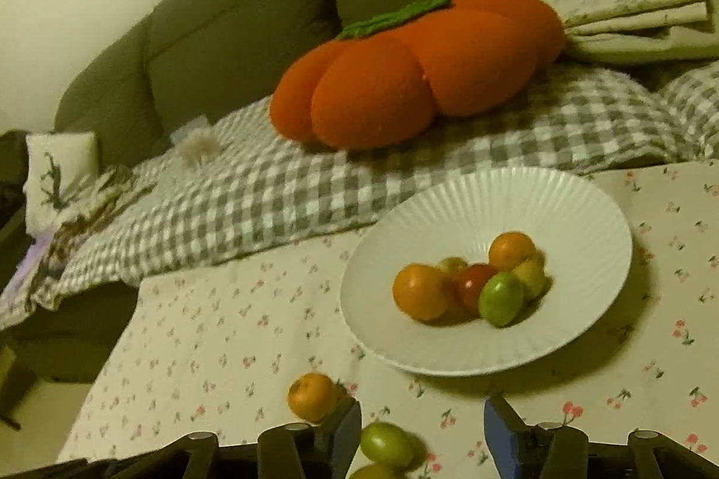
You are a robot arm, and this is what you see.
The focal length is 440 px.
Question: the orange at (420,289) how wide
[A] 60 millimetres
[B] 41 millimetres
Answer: B

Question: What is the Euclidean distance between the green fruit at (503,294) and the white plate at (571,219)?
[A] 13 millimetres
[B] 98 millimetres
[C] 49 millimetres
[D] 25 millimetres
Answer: B

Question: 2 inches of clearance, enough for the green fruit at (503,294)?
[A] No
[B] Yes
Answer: B

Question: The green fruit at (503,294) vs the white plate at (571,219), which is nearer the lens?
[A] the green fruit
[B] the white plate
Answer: A

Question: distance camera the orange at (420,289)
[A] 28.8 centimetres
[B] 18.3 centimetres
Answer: A

